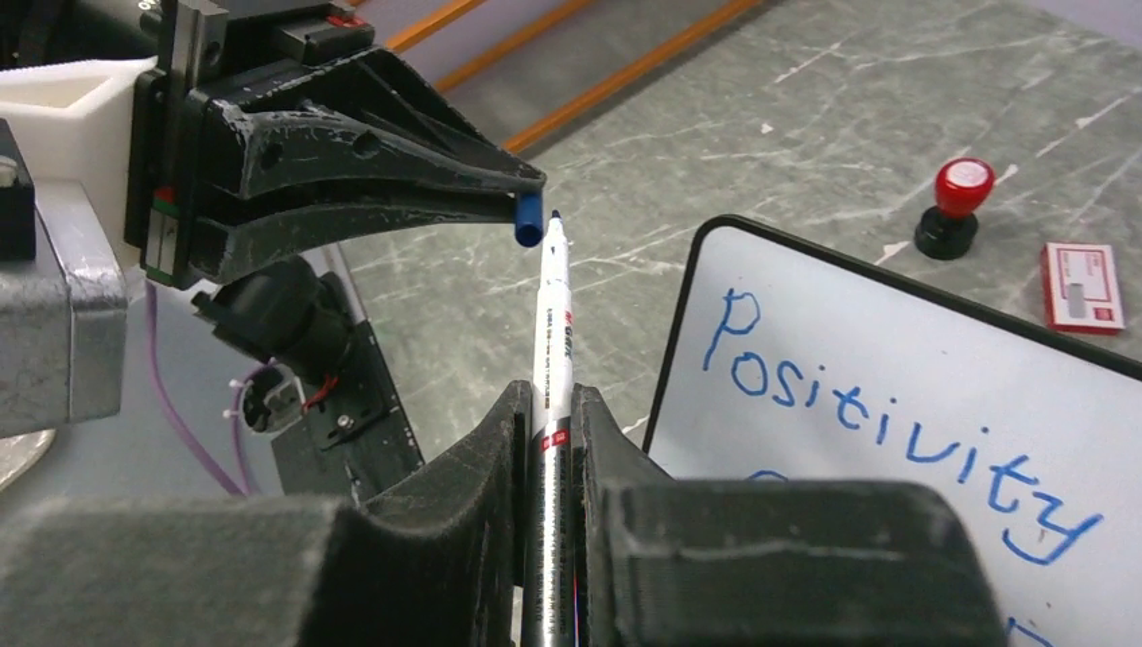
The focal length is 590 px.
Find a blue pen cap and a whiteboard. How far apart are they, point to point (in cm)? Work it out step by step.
Blue pen cap: pixel (529, 202), depth ≈ 22.5 cm
Whiteboard: pixel (846, 376), depth ≈ 27.8 cm
Difference across the image ≈ 16.3 cm
Depth difference = 27.8 - 22.5 = 5.3 cm
Distance = sqrt(difference across the image^2 + depth difference^2) = sqrt(16.3^2 + 5.3^2) = 17.1 cm
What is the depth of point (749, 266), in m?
0.290
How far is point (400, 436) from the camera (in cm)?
50.8
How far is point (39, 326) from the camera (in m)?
0.106
